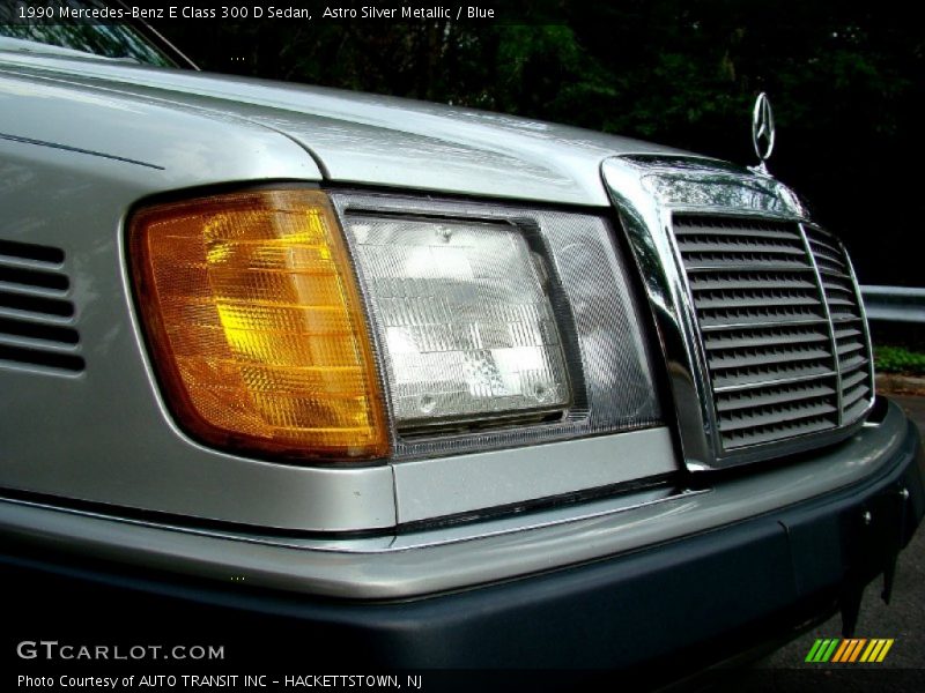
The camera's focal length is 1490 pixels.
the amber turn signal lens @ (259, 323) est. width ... 0.19 m
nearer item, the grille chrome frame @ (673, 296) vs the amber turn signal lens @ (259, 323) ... The amber turn signal lens
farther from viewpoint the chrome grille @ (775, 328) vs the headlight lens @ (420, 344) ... The chrome grille
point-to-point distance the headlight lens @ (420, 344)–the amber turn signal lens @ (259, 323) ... 0.15 m
